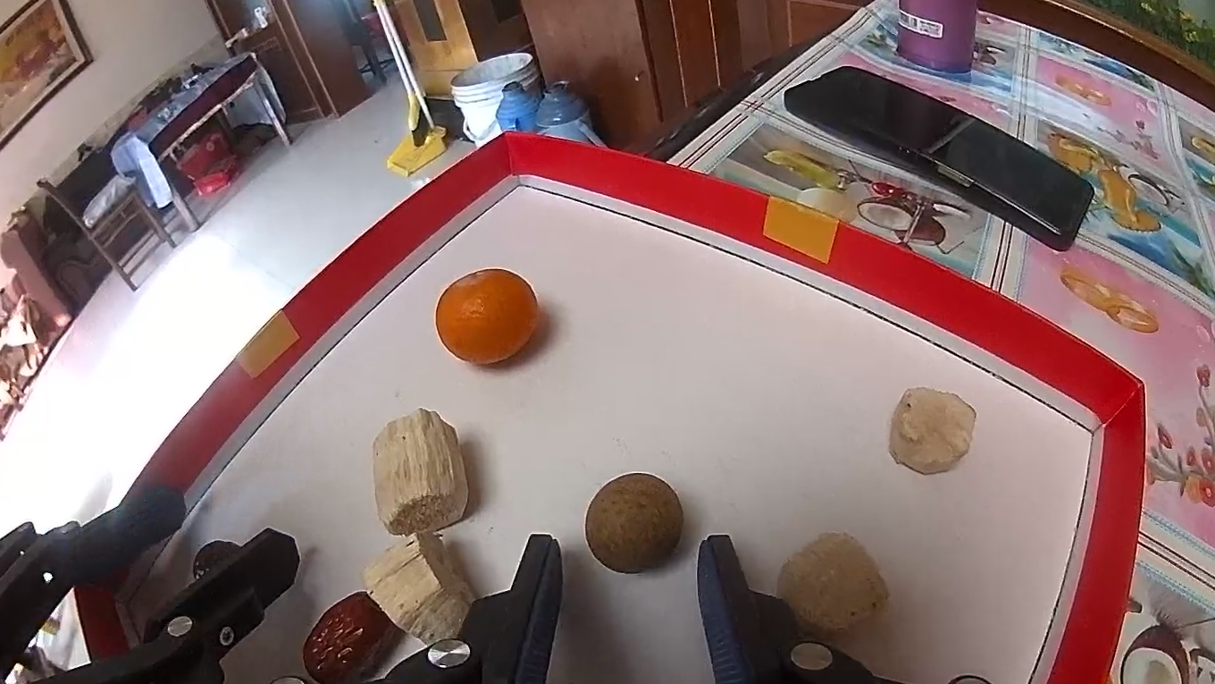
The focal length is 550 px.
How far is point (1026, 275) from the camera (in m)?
0.17
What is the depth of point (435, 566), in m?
0.12
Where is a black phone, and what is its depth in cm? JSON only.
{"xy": [897, 124], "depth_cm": 22.6}
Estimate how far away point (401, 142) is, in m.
2.06
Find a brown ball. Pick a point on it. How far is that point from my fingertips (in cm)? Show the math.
Where the fingertips would meet: at (627, 561), depth: about 12.9 cm
Brown ball: at (634, 516), depth: about 11.6 cm
Ahead = object depth - fingertip depth = 11.6 - 12.9 = -1.3 cm
Right of the fingertips: about 0.1 cm
Down from the fingertips: about -1.4 cm
Distance = sqrt(ahead^2 + right^2 + down^2) = sqrt((-1.3)^2 + 0.1^2 + (-1.4)^2) = 1.9 cm
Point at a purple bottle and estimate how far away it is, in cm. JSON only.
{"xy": [942, 20], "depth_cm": 26.8}
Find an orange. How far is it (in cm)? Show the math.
Position in the image: (485, 318)
Opposite edges: (486, 270), (486, 364)
Apparent span = 364 - 270 = 94 px
Real span: about 2.8 cm
Distance = focal length * real span / apparent span = 550 * 2.8 / 94 = 16.4 cm
